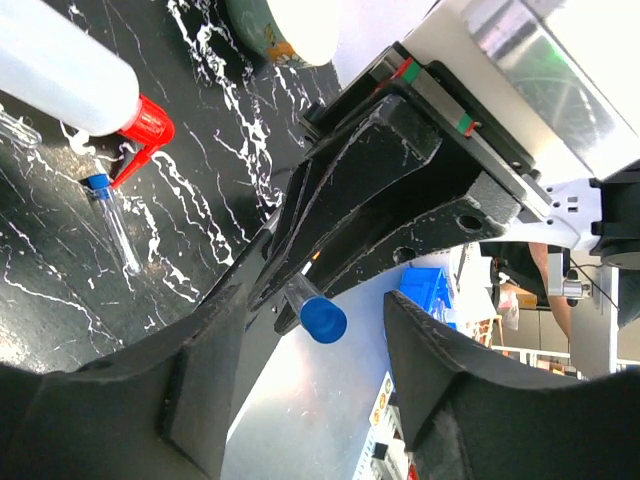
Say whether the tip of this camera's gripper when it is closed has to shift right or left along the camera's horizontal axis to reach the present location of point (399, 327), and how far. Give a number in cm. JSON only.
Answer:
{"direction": "right", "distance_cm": 2.6}

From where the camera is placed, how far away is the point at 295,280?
0.179m

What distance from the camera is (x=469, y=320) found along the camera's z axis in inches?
40.69

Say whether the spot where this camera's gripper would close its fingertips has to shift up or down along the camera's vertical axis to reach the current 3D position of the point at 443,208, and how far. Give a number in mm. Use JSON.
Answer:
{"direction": "up", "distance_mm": 31}

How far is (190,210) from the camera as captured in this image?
381 millimetres

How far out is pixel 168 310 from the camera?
1.173 feet

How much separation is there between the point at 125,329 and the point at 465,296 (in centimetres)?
85.3

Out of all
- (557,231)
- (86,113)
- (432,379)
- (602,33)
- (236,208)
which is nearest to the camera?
(602,33)

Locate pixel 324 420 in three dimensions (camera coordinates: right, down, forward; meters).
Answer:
(0.005, 0.265, 0.583)

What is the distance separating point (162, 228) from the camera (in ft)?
1.160

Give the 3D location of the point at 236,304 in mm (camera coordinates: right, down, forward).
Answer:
(-28, 20, 127)

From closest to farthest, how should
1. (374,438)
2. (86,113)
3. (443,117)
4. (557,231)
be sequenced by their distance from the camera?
(443,117)
(86,113)
(557,231)
(374,438)

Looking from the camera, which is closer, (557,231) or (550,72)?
(550,72)

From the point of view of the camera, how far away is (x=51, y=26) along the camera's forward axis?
231 mm

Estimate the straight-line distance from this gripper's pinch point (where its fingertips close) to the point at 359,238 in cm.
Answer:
3.5

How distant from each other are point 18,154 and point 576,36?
0.314m

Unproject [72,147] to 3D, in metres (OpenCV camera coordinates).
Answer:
(-0.186, -0.072, 0.288)

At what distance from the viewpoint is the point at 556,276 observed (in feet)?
2.760

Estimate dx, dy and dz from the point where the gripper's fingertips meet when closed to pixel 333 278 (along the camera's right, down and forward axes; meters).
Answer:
(0.007, -0.004, 0.020)

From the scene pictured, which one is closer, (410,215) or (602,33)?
(602,33)

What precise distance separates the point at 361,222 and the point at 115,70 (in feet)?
0.691

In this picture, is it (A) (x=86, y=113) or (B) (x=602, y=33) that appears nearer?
(B) (x=602, y=33)

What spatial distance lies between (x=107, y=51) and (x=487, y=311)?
3.900 feet

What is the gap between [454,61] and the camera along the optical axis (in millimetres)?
114

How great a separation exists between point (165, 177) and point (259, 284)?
223 millimetres

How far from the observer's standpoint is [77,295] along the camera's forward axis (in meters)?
0.289
